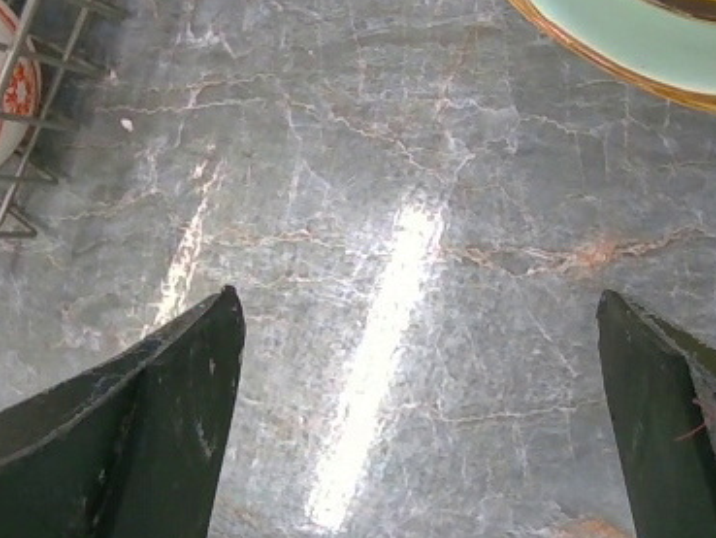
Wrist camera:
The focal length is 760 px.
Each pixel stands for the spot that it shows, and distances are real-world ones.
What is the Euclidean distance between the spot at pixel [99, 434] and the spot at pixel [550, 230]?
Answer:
22cm
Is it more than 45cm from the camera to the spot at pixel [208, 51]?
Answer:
No
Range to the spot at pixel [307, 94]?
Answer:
33cm
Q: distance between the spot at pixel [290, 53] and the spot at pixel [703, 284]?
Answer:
20cm
